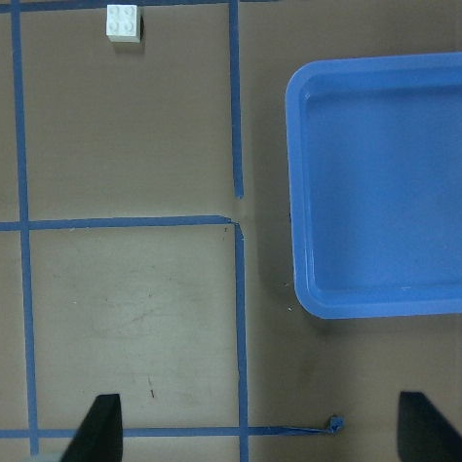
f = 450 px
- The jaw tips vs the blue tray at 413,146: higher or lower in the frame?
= lower
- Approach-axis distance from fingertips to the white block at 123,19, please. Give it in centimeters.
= 35
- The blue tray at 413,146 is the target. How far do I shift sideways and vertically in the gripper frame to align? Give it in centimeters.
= 19 right / 12 up
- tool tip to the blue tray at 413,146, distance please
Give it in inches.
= 16
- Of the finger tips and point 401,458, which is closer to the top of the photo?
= the finger tips
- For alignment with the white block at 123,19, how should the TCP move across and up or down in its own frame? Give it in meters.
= 0.12 left / 0.25 up
